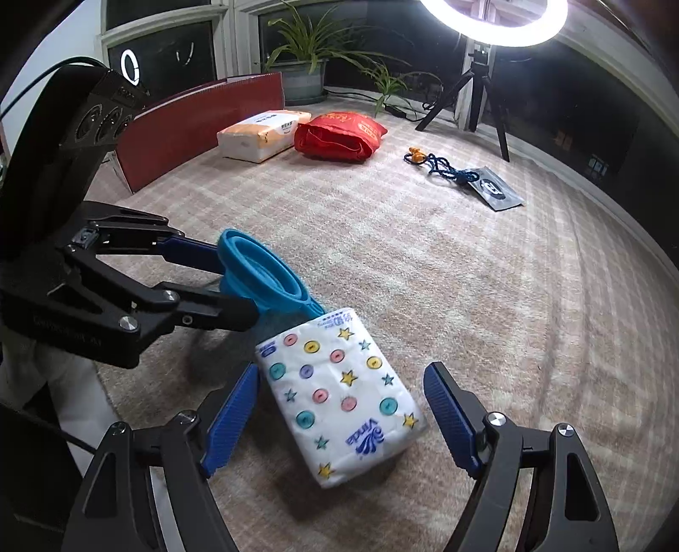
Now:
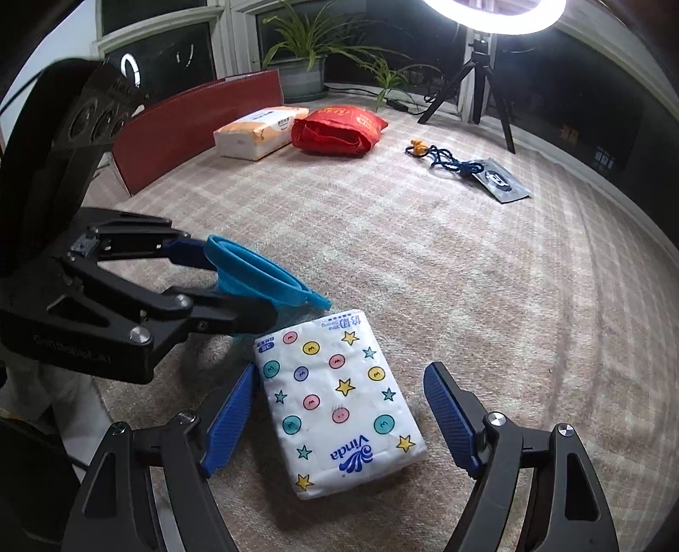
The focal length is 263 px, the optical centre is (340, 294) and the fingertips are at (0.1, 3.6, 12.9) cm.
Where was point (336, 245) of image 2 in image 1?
[340, 248]
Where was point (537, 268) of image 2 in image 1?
[528, 273]
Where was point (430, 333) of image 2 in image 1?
[429, 331]
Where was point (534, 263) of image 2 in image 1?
[525, 268]
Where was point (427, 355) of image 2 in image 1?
[426, 351]
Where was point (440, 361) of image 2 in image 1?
[439, 359]
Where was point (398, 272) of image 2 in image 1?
[399, 275]
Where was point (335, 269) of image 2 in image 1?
[340, 272]
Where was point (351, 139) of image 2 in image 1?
[353, 145]
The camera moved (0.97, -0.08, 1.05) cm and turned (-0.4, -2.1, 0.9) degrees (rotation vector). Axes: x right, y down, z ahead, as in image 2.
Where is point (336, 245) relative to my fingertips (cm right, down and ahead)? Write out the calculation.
Same point in image 1: (340, 248)
Lens distortion: small
With the camera's turn undone = (340, 248) rotated by (0.4, 2.1, -0.9) degrees = (349, 246)
Disparity in x = 349 - 336 = 13 px
Pixels from centre = 349 - 340 = 9 px
Depth = (focal length × move right - pixels from centre × move ahead) / disparity = (263 × 0.97 - 9 × 1.05) / 13 = (255.11 - 9.45) / 13 = 245.66 / 13 = 18.9 cm
Right of the camera = (x - centre x) × depth / focal length = (336 - 340) × 18.9 / 263 = -0.3 cm
Down from the camera = (y - centre y) × depth / focal length = (245 - 294) × 18.9 / 263 = -3.5 cm
From the fingertips = (right, down, depth) - fingertips = (-0.3, -3.5, 18.9) - (0.1, 3.6, 12.9) = (-0.4, -7.1, 6.0) cm
Would the fingertips close on that exact spot? no
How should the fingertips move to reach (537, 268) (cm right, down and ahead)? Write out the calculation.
Same point in image 1: (528, 273)
Lens distortion: too large to triangulate
Depth by eye ≈ 17.0 cm
Right of the camera ≈ 16.2 cm
Down from the camera ≈ -2.2 cm
From the fingertips = (right, down, depth) - fingertips = (16.2, -2.2, 17.0) - (0.1, 3.6, 12.9) = (16.1, -5.8, 4.1) cm
Would the fingertips close on that exact spot? no
